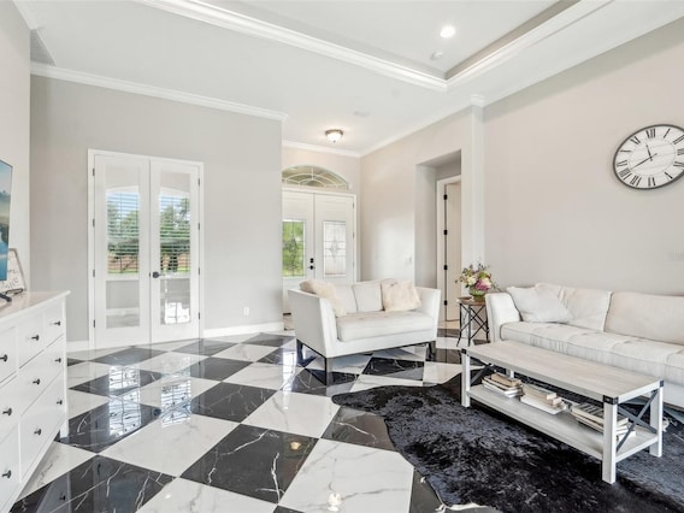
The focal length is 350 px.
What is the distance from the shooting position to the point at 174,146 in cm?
430

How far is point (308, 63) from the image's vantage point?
364cm

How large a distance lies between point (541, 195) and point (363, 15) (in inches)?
107

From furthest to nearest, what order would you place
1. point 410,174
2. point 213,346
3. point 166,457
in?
point 410,174 > point 213,346 > point 166,457

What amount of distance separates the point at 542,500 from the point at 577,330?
1.96 metres

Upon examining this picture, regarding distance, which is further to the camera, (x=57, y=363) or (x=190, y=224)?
(x=190, y=224)

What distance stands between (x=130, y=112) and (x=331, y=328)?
3513 mm

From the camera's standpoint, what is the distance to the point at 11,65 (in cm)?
247

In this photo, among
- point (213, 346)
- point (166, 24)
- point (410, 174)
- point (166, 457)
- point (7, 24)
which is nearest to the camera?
point (166, 457)

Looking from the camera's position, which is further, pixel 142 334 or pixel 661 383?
pixel 142 334

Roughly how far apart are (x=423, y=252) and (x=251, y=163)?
3023mm

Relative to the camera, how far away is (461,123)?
4801 millimetres

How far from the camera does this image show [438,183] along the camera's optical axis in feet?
19.1

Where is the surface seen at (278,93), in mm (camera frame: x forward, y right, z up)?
(4307, -797, 2032)

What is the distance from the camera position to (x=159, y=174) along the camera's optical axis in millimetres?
4187

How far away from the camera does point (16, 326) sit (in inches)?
57.6

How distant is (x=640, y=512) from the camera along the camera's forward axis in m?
1.57

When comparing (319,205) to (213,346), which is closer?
(213,346)

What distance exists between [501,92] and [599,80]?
105 cm

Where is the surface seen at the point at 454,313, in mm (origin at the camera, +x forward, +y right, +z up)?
(5895, 1859, -954)

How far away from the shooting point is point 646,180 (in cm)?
324

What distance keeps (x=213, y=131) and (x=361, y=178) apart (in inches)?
127

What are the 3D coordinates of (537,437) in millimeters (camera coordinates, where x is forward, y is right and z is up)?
(2195, 1194, -1112)
